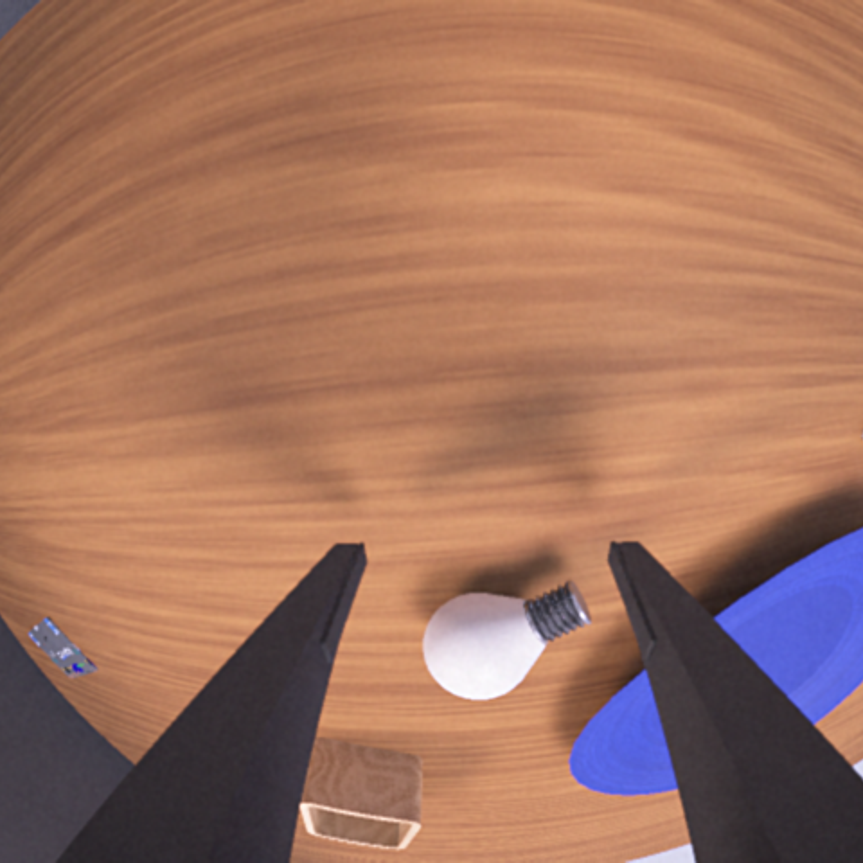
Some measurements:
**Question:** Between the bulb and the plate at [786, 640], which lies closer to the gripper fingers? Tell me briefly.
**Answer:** The bulb.

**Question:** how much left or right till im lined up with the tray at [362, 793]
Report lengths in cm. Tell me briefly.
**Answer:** 7.1 cm to the left, more or less.

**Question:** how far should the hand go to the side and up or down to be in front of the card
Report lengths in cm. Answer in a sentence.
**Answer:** Slide 30.5 cm to the left and 13.6 cm down.

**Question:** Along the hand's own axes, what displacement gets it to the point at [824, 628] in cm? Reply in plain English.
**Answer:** Looks like 20.1 cm to the right, 10.3 cm down and 2.9 cm forward.

